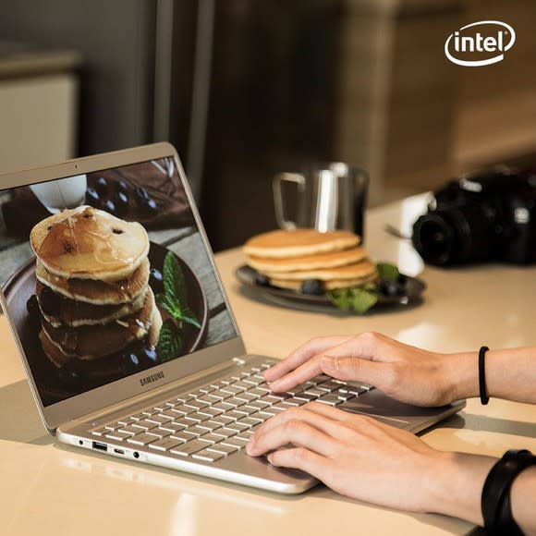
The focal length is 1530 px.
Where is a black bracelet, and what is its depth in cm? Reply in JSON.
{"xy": [482, 375], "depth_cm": 126.0}
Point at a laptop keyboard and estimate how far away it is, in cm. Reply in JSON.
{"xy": [220, 413], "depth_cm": 122.1}
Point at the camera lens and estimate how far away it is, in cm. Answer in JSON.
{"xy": [455, 236], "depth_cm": 174.3}
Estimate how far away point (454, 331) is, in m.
1.521
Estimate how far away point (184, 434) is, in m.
1.178
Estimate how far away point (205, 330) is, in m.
1.347
